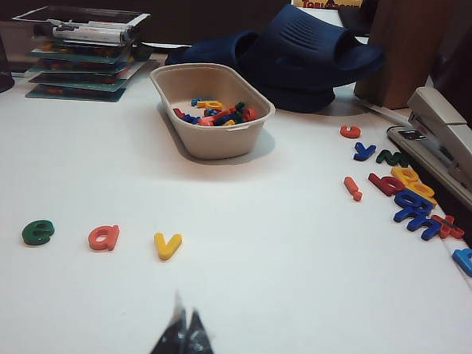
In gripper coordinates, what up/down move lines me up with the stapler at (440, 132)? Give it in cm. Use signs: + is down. +7.3
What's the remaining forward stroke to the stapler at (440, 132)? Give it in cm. 28.6
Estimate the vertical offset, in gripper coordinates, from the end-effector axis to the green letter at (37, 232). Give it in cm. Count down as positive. +10.6
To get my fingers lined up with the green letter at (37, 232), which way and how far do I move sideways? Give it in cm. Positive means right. -14.0
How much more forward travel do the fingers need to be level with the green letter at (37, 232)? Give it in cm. 16.0
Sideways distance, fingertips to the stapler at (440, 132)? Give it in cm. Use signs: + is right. +22.7
